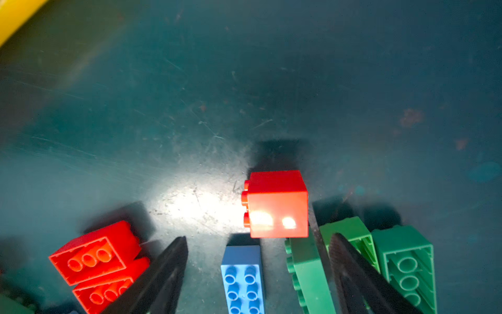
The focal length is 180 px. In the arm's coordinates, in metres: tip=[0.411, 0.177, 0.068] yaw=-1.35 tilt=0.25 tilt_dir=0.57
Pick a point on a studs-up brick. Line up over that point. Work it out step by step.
Studs-up brick: at (241, 263)
Going straight down, the gripper lands at: (252, 221)
Error right in the picture ≈ -0.010 m
Error up in the picture ≈ -0.048 m
Picture right, in the arm's axes = (cos(yaw), sin(yaw)) = (cos(-1.35), sin(-1.35)) = (0.219, -0.976)
Picture up, in the arm's axes = (-sin(yaw), cos(yaw)) = (0.976, 0.219)
Move = error right * picture right + error up * picture up = -0.010 * (0.219, -0.976) + (-0.048) * (0.976, 0.219) = (-0.049, -0.001) m
Goal = tip + move = (0.411, 0.177) + (-0.049, -0.001) = (0.362, 0.176) m
Distance to move = sqrt((-0.049)^2 + (-0.001)^2) = 0.049 m
Lined up already (within 0.02 m)? 0.049 >= 0.02, so no
